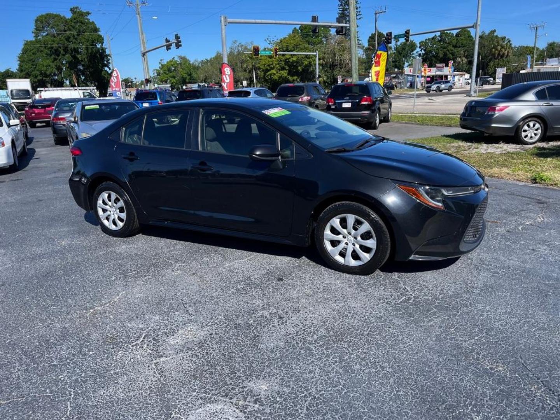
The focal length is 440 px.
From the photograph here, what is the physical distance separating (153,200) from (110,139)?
3.30ft

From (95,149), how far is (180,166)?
1386 mm

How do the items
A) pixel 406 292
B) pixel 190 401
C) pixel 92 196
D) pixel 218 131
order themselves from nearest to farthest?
pixel 190 401 < pixel 406 292 < pixel 218 131 < pixel 92 196

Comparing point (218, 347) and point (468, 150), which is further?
point (468, 150)

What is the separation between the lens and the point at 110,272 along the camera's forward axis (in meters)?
4.45

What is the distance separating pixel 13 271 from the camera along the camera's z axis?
15.0 ft

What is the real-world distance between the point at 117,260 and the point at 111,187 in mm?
1019

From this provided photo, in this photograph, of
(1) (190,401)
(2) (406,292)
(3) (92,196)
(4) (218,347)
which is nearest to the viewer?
(1) (190,401)

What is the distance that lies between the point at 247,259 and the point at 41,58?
7161 centimetres

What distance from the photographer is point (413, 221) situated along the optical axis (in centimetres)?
374

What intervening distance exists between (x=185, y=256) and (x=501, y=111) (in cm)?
925

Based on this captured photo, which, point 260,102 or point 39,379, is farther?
point 260,102

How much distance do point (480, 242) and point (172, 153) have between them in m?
3.34

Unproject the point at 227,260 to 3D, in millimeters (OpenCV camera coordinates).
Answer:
(-558, 537, 4645)

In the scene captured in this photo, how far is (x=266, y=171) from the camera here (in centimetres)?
426

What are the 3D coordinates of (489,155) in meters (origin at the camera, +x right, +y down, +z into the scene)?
(4.63, -1.21, 9.64)

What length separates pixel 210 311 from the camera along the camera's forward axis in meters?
3.62

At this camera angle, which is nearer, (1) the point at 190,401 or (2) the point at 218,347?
(1) the point at 190,401

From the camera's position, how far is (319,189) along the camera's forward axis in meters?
4.04

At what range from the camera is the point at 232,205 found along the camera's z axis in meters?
4.52

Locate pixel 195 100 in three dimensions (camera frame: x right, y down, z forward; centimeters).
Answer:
(-97, -124, 496)

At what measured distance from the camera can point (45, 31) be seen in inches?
2494

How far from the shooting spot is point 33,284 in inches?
167
